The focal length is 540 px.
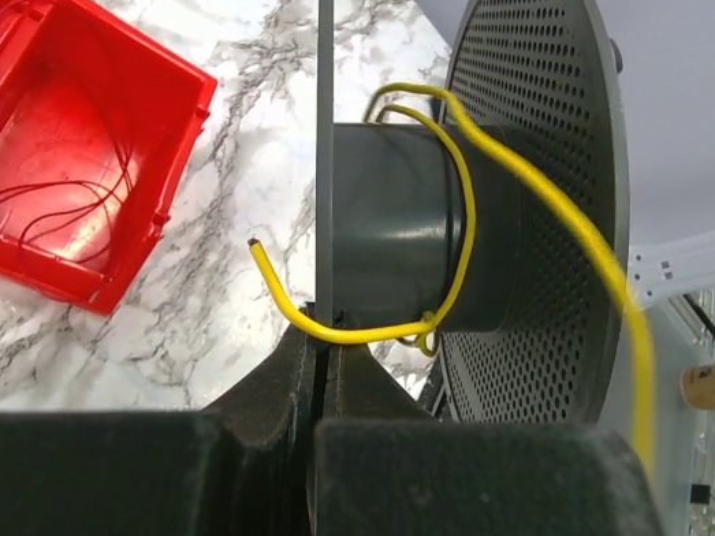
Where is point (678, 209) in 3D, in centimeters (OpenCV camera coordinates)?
(48.2, -8.7, 79.9)

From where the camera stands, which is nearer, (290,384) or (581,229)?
(290,384)

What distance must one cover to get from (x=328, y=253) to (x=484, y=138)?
7.5 cm

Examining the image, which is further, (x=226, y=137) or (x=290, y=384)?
(x=226, y=137)

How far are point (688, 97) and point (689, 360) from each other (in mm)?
487

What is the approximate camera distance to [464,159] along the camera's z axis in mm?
163

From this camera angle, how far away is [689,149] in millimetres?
728

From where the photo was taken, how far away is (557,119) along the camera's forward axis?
14.1cm

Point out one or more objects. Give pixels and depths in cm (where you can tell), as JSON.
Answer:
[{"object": "yellow cable", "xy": [470, 212]}, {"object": "red bin", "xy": [49, 155], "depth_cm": 37.7}, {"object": "hub", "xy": [390, 224], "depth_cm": 15.5}]

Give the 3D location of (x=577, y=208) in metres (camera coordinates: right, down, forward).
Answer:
(0.053, -0.014, 0.129)

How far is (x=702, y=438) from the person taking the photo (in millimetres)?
898

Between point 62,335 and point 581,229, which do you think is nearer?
point 581,229

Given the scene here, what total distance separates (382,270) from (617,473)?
0.126 meters

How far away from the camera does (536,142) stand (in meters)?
0.150

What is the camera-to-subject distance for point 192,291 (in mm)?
421

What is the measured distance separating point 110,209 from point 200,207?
73 millimetres

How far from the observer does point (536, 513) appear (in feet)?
0.101

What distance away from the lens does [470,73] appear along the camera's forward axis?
0.205m
